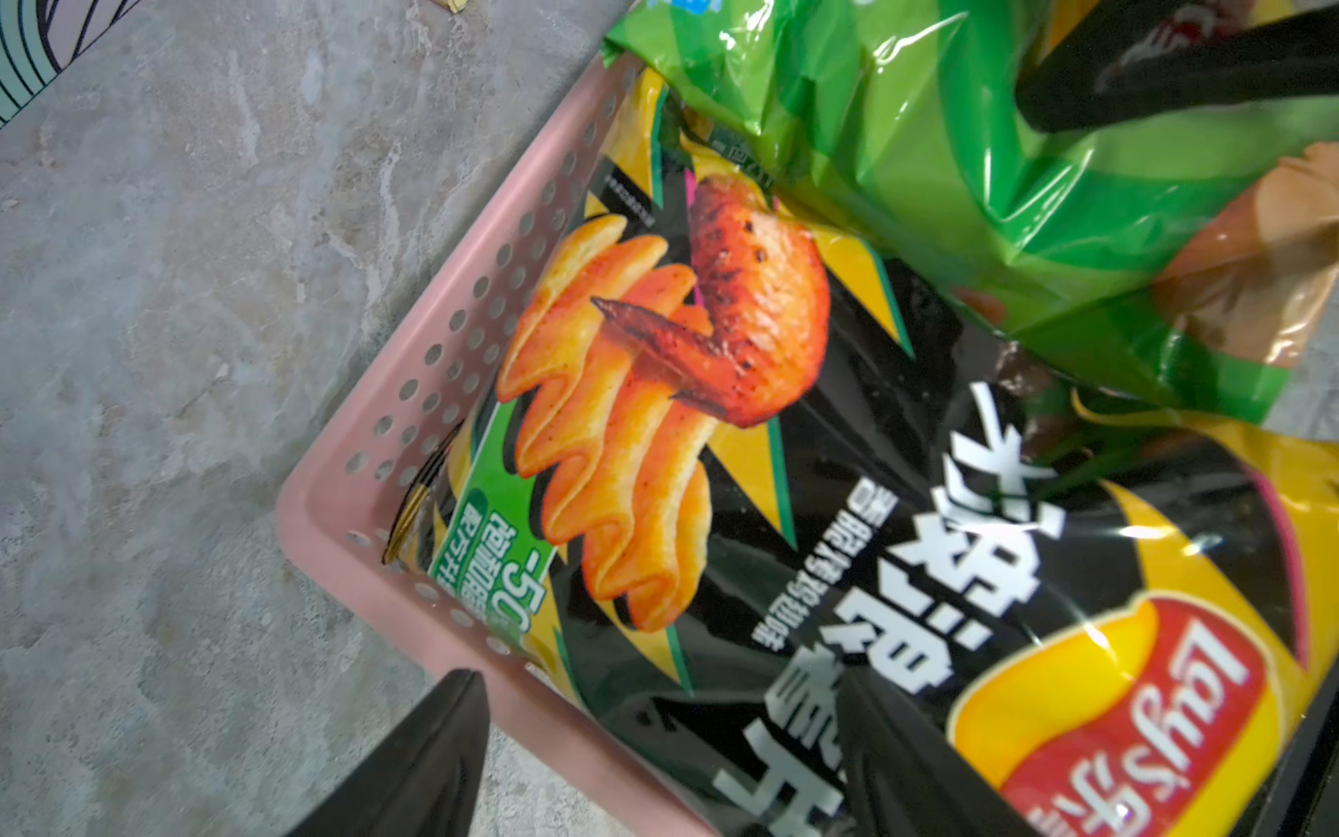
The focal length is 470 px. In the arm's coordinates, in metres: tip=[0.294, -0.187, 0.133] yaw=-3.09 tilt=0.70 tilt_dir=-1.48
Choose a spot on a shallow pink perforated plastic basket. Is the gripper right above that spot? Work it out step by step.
Shallow pink perforated plastic basket: at (429, 373)
Going straight down, the gripper lands at: (662, 678)
Error right in the picture: about -0.089 m
Error up in the picture: about 0.085 m
Picture right, in the arm's axes = (cos(yaw), sin(yaw)) = (cos(-3.09), sin(-3.09)) = (-0.999, -0.052)
Picture up, in the arm's axes = (-sin(yaw), cos(yaw)) = (0.052, -0.999)
Move = error right * picture right + error up * picture up = -0.089 * (-0.999, -0.052) + 0.085 * (0.052, -0.999) = (0.093, -0.080) m
Goal = tip + move = (0.294, -0.187) + (0.093, -0.080) = (0.387, -0.267) m
Distance to move = sqrt(0.093^2 + (-0.080)^2) = 0.123 m
Lined up (within 0.02 m)? 0.123 >= 0.02, so no
